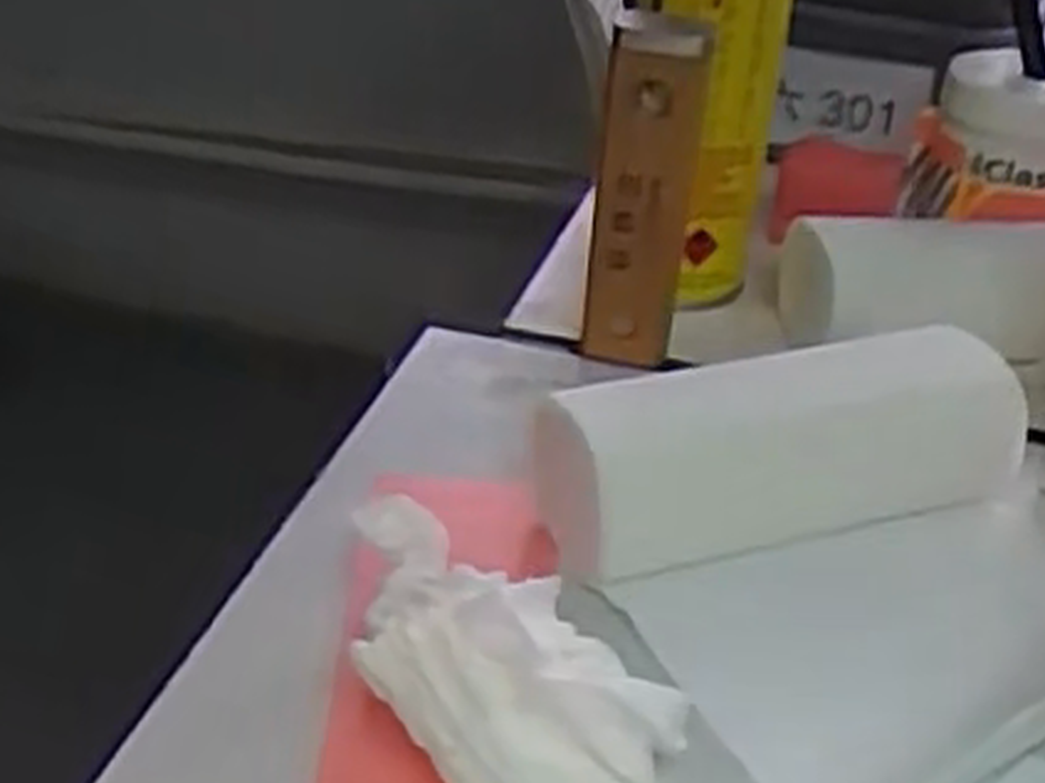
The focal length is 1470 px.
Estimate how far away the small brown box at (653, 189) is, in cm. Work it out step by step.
Edge pixels: (665, 16), (624, 366)
Actual span: about 9.7 cm
Span in the image = sqrt((665 - 624)^2 + (366 - 16)^2) = 352 px
Depth = focal length * actual span / span in the image = 1470 * 9.7 / 352 = 40.5 cm
